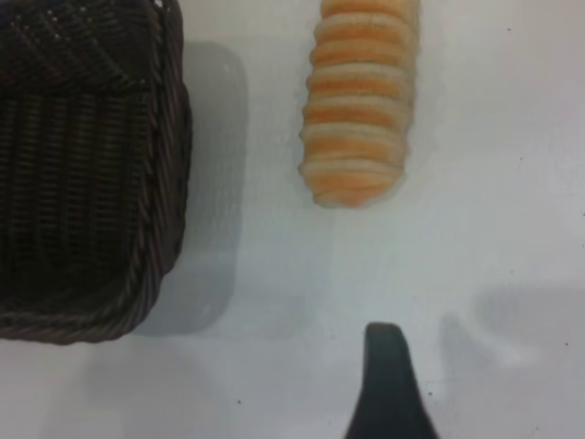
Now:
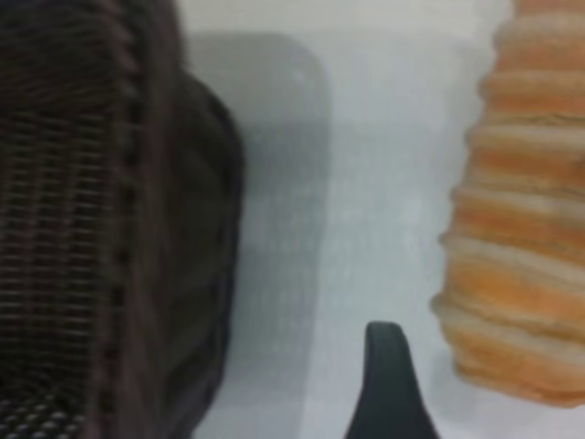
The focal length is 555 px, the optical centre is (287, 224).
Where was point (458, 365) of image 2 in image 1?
[315, 193]
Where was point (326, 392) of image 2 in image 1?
[250, 242]
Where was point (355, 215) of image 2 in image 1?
[257, 140]
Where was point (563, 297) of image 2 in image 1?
[353, 139]
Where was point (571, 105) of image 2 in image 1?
[349, 55]
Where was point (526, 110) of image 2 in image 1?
[331, 61]
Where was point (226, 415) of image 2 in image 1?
[189, 272]
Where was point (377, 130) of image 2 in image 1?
[265, 93]
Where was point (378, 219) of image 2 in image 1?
[271, 140]
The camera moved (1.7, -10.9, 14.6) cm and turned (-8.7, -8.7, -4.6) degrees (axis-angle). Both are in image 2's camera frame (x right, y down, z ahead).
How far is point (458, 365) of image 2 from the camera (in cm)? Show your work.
Same point in image 1: (315, 193)
Lens distortion: small
With the camera's turn undone = (315, 193) rotated by (8.7, 8.7, 4.6) degrees = (408, 111)
Shift in y = 111 - 365 = -254 px
Pixels from centre = 111 - 224 = -113 px
Depth = (focal length × move down - pixels from centre × move ahead) / shift = (555 × (-10.9) - (-113) × 14.6) / (-254) = (-6049.5 - (-1649.8)) / (-254) = -4399.7 / (-254) = 17.3 cm
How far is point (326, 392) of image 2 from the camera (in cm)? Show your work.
Same point in image 1: (250, 242)
Lens distortion: small
With the camera's turn undone = (250, 242) rotated by (8.7, 8.7, 4.6) degrees = (337, 158)
Shift in y = 158 - 392 = -234 px
Pixels from centre = 158 - 224 = -66 px
Depth = (focal length × move down - pixels from centre × move ahead) / shift = (555 × (-10.9) - (-66) × 14.6) / (-234) = (-6049.5 - (-963.6)) / (-234) = -5085.9 / (-234) = 21.7 cm
